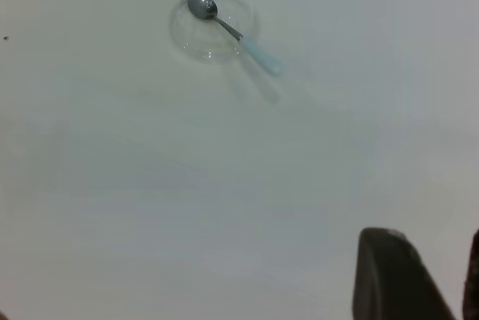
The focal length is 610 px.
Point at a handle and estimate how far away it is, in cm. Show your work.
Pixel: (273, 67)
Endpoints: (240, 40), (281, 73)
Apparent size = √((281 - 240)² + (73 - 40)²) = 53 px
Actual size ≈ 5.2 cm
Depth = focal length · actual size / apparent size = 610 · 5.2 / 53 = 59.8 cm
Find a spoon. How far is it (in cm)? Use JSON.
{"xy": [202, 5], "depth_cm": 59.9}
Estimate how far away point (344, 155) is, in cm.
52.0
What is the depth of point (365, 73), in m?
0.56
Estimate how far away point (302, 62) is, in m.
0.57
